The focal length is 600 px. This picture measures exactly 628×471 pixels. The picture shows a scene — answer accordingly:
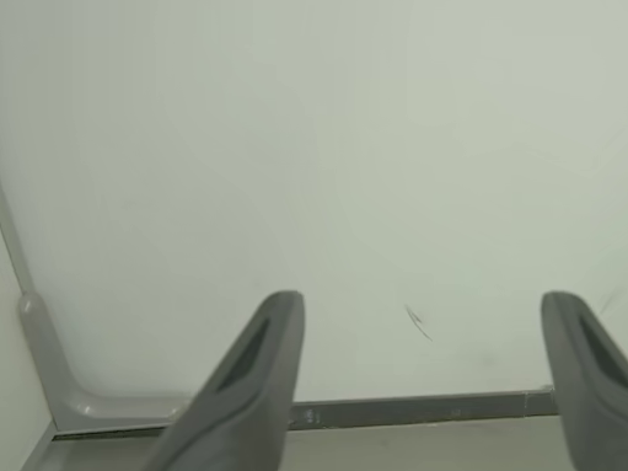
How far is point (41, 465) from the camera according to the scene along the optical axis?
89.8 centimetres

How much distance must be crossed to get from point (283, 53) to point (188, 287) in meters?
0.35

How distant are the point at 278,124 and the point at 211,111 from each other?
0.08 metres

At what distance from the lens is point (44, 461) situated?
2.994 ft

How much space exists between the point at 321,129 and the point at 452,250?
24.0 cm

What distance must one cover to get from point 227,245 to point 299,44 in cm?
28.4

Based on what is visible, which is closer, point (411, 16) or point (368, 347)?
point (411, 16)

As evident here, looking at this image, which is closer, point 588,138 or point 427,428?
point 588,138

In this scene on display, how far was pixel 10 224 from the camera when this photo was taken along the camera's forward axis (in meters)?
0.87

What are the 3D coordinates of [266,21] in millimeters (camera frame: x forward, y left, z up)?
(738, 53, 251)

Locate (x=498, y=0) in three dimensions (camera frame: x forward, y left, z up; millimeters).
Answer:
(684, -215, 277)

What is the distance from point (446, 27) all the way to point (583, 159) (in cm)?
24.4

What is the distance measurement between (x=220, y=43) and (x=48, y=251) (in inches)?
14.84

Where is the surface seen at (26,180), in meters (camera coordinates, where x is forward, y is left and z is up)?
(0.855, 0.365, 0.070)

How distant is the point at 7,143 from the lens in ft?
2.75

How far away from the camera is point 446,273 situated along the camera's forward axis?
82.8cm

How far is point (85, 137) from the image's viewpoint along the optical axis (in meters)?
0.82

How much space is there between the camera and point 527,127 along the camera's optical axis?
73.4cm

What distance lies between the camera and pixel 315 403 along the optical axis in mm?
937

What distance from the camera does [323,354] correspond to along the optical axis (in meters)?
0.90

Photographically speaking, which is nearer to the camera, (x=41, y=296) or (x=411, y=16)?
(x=411, y=16)
